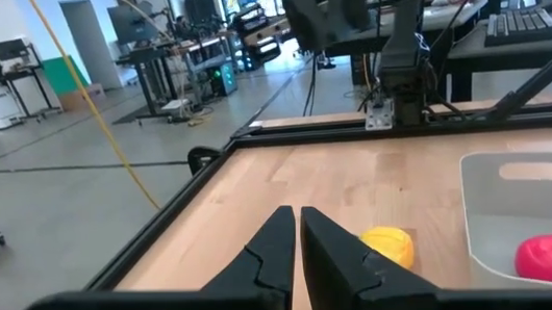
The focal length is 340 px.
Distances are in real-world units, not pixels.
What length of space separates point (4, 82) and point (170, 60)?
291.7 cm

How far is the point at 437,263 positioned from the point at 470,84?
785 mm

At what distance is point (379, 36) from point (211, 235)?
769 mm

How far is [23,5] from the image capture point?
5295 millimetres

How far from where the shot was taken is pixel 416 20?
1.864 ft

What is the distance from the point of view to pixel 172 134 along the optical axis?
3.85m

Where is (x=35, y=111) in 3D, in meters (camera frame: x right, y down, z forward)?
(-4.069, -0.732, 5.593)

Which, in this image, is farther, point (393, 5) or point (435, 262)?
point (393, 5)

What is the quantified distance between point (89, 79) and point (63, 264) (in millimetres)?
4808

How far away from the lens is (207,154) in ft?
2.23

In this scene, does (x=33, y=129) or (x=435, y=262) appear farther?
(x=33, y=129)

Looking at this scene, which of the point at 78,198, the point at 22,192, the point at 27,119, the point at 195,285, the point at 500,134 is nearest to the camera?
the point at 195,285

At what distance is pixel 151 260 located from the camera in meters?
0.44

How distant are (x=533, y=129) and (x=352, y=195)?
341 millimetres

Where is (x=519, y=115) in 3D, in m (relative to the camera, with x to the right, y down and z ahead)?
(0.416, -0.067, 0.583)

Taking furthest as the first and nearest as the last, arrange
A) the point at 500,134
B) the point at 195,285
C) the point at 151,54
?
the point at 151,54 > the point at 500,134 > the point at 195,285

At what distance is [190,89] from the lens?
4.83 metres

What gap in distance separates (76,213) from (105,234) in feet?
1.78

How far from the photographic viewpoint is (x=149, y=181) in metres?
2.79

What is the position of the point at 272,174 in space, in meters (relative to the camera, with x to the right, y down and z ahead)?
(-0.007, 0.035, 0.601)

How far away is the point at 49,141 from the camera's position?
15.308ft

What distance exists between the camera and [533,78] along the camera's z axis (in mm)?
556

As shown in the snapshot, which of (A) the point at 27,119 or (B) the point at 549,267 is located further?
(A) the point at 27,119
